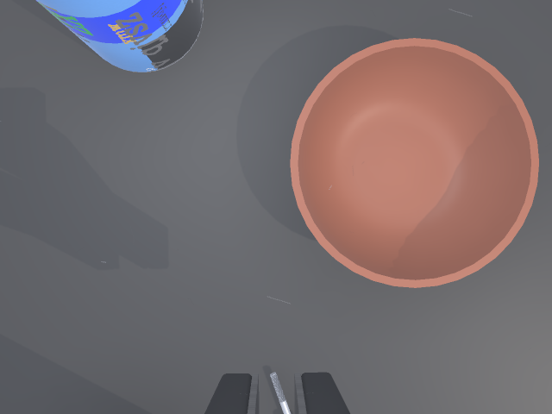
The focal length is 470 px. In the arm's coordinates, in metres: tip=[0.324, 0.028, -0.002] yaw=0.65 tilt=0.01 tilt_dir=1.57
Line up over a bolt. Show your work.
Bolt: at (279, 393)
Where the gripper would land: (275, 331)
Error right in the picture ≈ 0.002 m
Error up in the picture ≈ -0.025 m
Picture right, in the arm's axes = (cos(yaw), sin(yaw)) = (cos(0.65), sin(0.65)) = (0.796, 0.605)
Picture up, in the arm's axes = (-sin(yaw), cos(yaw)) = (-0.605, 0.796)
Move = error right * picture right + error up * picture up = 0.002 * (0.796, 0.605) + (-0.025) * (-0.605, 0.796) = (0.017, -0.019) m
Goal = tip + move = (0.324, 0.028) + (0.017, -0.019) = (0.341, 0.009) m
Distance to move = sqrt(0.017^2 + (-0.019)^2) = 0.025 m
Already lined up (within 0.02 m)? 0.025 >= 0.02, so no
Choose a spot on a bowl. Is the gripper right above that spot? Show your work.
Bowl: at (414, 163)
Where the gripper would land: (275, 331)
Error right in the picture ≈ 0.062 m
Error up in the picture ≈ 0.073 m
Picture right, in the arm's axes = (cos(yaw), sin(yaw)) = (cos(0.65), sin(0.65)) = (0.796, 0.605)
Picture up, in the arm's axes = (-sin(yaw), cos(yaw)) = (-0.605, 0.796)
Move = error right * picture right + error up * picture up = 0.062 * (0.796, 0.605) + 0.073 * (-0.605, 0.796) = (0.005, 0.096) m
Goal = tip + move = (0.324, 0.028) + (0.005, 0.096) = (0.329, 0.124) m
Distance to move = sqrt(0.005^2 + 0.096^2) = 0.096 m
Lined up (within 0.02 m)? 0.096 >= 0.02, so no
